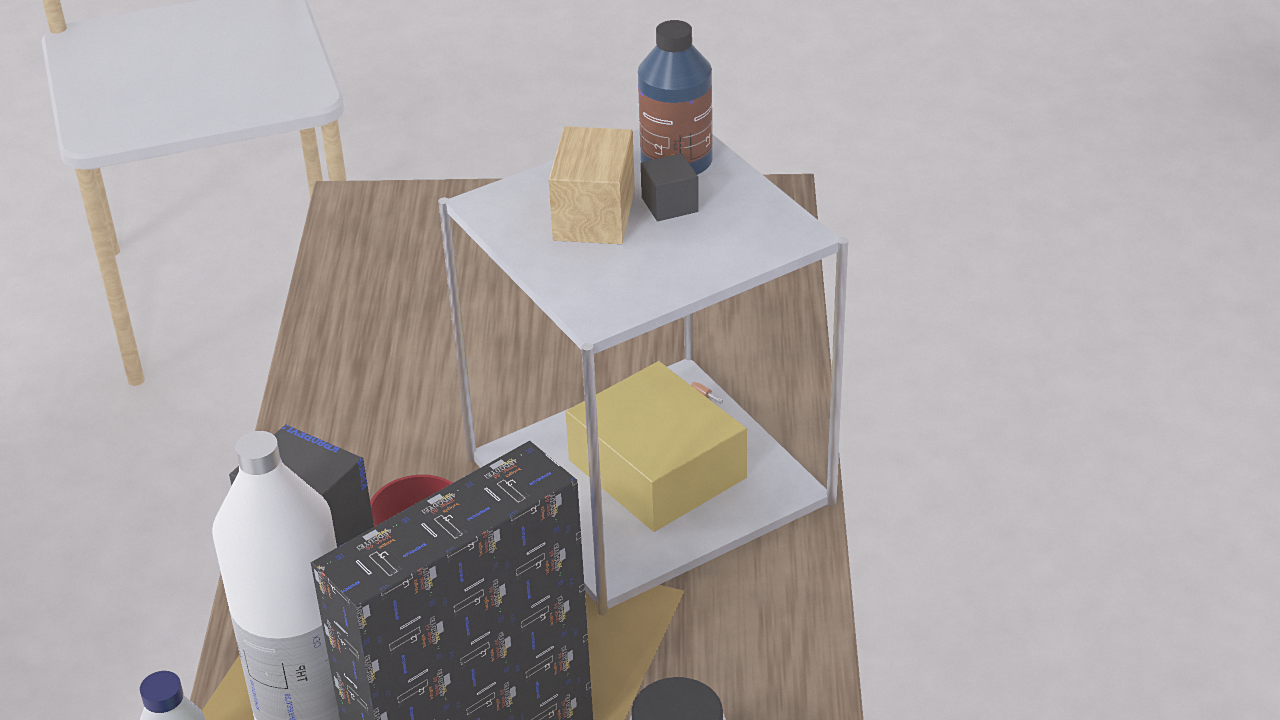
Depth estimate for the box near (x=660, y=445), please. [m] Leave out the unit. 1.80
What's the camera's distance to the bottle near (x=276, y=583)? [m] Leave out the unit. 1.49
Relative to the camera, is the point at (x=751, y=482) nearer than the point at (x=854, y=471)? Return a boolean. True
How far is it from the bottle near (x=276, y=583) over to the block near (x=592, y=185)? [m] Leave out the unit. 0.40
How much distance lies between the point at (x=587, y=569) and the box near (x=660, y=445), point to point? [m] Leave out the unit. 0.13
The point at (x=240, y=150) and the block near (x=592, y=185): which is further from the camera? point at (x=240, y=150)
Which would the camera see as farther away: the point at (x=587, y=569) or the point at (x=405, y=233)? point at (x=405, y=233)
